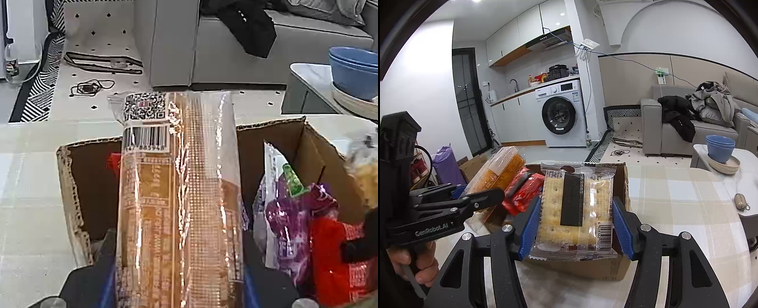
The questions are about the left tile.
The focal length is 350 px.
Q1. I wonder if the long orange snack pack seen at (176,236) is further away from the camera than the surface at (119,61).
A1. no

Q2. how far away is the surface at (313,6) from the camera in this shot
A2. The scene depth at the surface at (313,6) is 2.16 metres.

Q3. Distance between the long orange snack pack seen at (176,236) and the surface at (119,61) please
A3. Straight-line distance, the long orange snack pack seen at (176,236) to the surface at (119,61): 2.61 metres.

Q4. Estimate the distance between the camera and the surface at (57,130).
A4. From the look of it, the surface at (57,130) is 0.53 metres from the camera.

